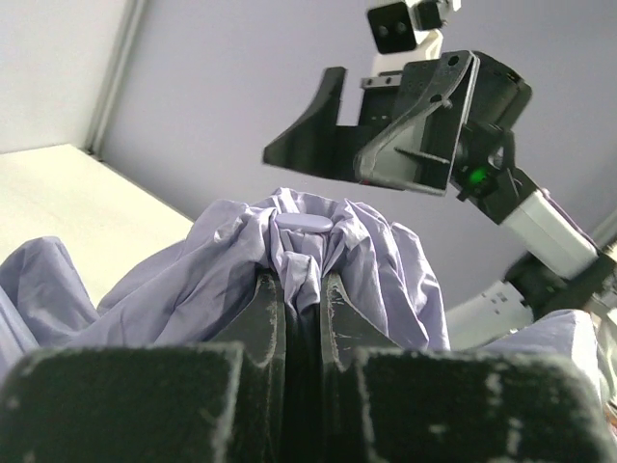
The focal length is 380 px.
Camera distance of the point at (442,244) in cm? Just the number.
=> 83.1
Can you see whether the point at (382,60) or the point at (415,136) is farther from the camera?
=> point at (382,60)
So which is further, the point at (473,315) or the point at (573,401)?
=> point at (473,315)
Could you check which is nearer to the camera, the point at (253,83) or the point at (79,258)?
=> point at (79,258)
